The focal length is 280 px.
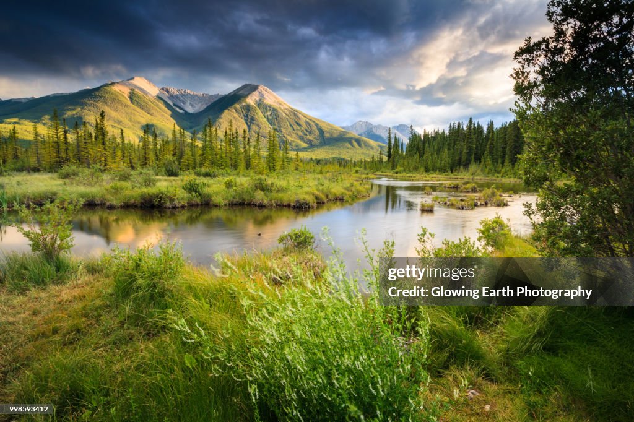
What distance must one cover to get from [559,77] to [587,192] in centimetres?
187

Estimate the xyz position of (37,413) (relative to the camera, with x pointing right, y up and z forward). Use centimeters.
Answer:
(-305, -221, 308)

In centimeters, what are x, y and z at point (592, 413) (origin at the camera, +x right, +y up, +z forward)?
(293, -216, 300)

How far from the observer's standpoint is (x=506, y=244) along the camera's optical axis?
449 inches

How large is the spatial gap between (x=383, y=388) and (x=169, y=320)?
379cm

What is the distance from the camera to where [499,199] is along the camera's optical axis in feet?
100

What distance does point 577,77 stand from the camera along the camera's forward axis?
434cm

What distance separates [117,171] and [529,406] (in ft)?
169

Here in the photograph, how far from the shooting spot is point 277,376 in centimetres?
269

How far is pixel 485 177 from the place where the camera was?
3000 inches

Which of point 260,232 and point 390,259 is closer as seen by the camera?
point 390,259

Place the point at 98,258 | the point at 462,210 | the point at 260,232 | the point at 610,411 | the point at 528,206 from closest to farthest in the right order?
the point at 610,411 < the point at 528,206 < the point at 98,258 < the point at 260,232 < the point at 462,210

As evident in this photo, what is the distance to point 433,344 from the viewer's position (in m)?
4.38

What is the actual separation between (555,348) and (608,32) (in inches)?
188

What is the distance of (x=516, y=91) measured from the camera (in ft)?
16.3

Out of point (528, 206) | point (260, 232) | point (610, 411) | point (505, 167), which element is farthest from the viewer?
point (505, 167)

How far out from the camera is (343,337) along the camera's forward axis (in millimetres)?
2389

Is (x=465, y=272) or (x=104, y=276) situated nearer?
(x=465, y=272)

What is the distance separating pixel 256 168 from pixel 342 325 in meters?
62.4

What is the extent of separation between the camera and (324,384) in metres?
2.30

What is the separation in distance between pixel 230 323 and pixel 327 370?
6.35ft

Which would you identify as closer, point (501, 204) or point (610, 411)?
point (610, 411)

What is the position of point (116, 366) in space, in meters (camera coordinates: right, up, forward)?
(-2.64, -2.05, 3.72)
